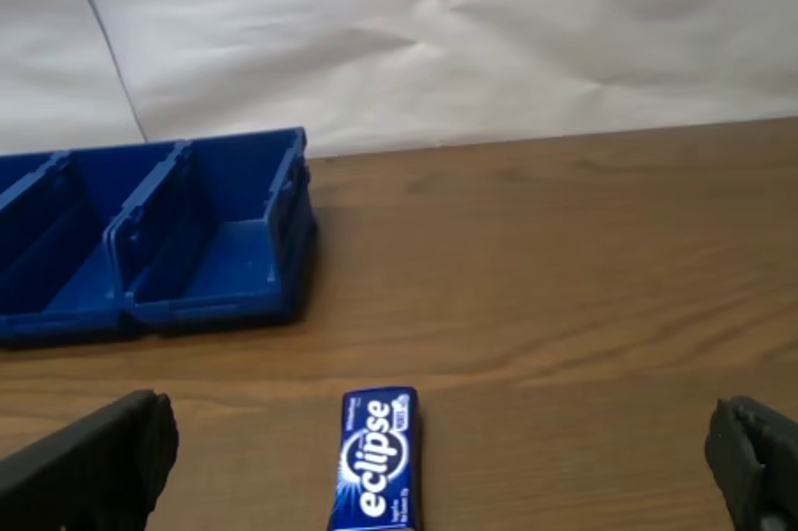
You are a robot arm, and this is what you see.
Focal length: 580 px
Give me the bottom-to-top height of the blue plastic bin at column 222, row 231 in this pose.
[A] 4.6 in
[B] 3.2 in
B
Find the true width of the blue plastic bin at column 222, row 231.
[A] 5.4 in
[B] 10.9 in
A
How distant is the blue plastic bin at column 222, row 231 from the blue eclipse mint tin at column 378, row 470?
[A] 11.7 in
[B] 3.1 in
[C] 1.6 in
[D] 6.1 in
A
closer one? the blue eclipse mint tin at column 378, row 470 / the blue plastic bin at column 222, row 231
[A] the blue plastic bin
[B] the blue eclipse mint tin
B
